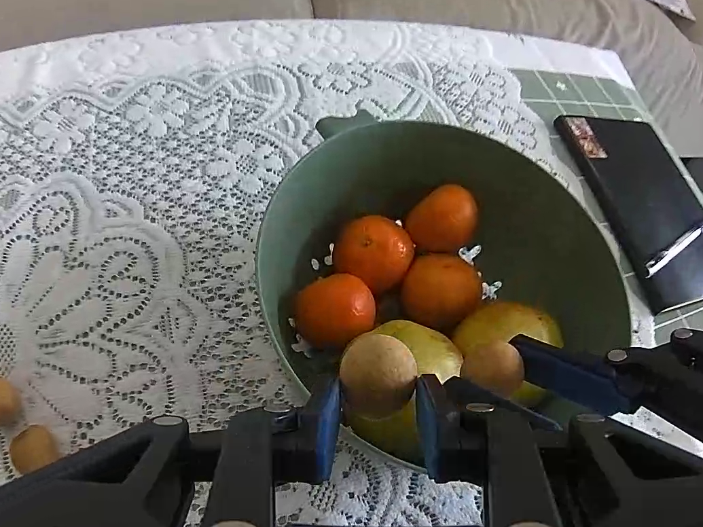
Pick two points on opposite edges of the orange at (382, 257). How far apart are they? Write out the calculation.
Physical size ≈ 4.3 cm
Opposite edges: (342, 231), (406, 272)
Size in pixels = √((406 - 342)² + (272 - 231)²) = 76 px
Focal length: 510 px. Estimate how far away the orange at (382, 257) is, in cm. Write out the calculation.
Distance = focal length · physical size / size in pixels = 510 · 4.3 / 76 = 28.9 cm
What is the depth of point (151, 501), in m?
0.069
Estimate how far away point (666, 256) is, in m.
0.377
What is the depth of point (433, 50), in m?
0.464
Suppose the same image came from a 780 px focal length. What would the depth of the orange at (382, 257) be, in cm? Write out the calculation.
Distance = focal length · physical size / size in pixels = 780 · 4.3 / 76 = 44.1 cm
